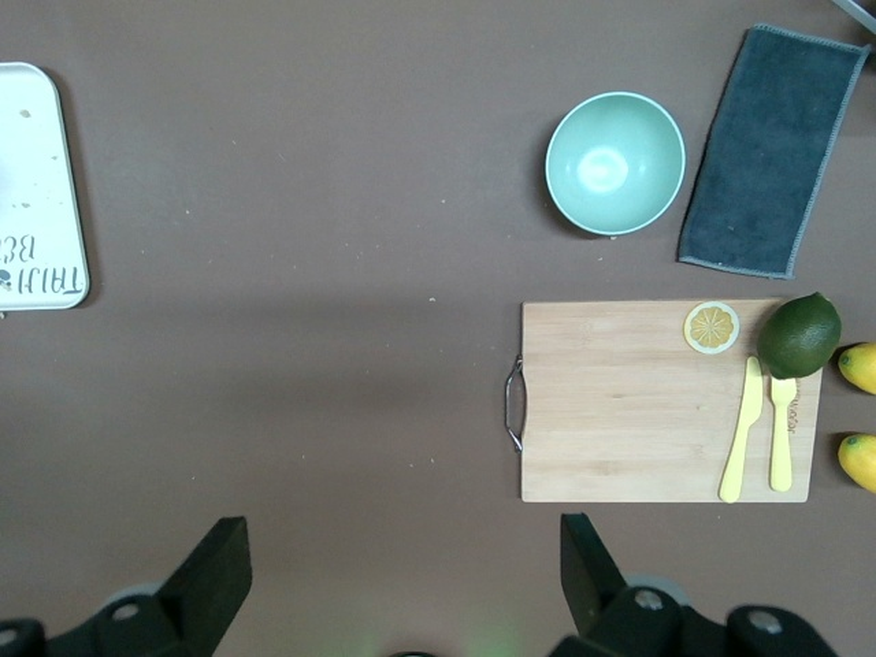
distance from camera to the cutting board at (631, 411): 600 mm
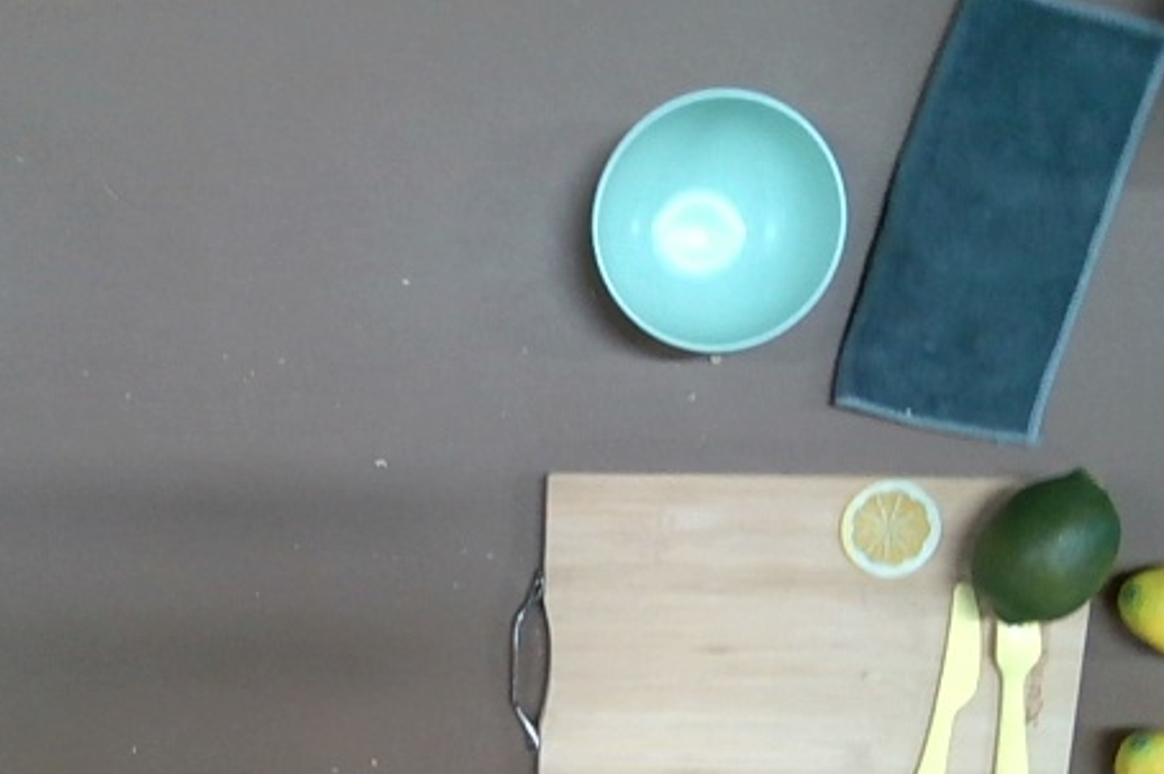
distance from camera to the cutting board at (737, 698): 614 mm
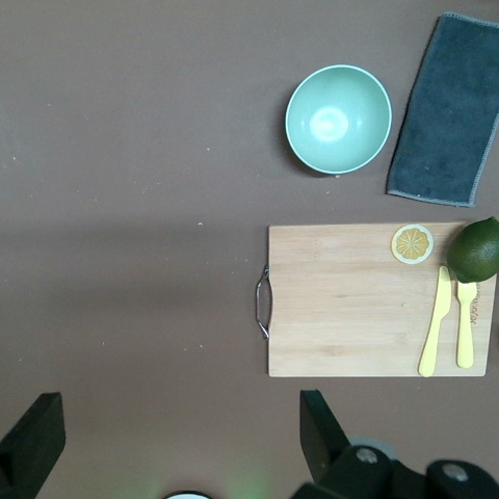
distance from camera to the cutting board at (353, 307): 601 mm
